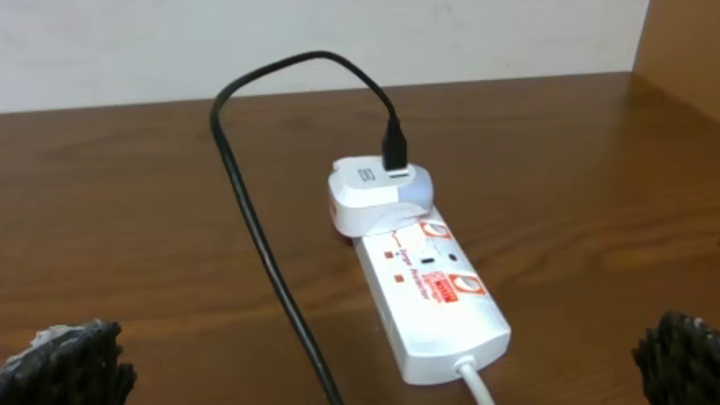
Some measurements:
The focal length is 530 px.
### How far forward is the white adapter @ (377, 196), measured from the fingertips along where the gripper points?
Approx. 240 millimetres.

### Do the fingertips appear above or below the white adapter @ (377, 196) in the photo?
Below.

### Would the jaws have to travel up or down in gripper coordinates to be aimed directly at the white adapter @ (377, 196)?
Down.

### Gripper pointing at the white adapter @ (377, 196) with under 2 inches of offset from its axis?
No.

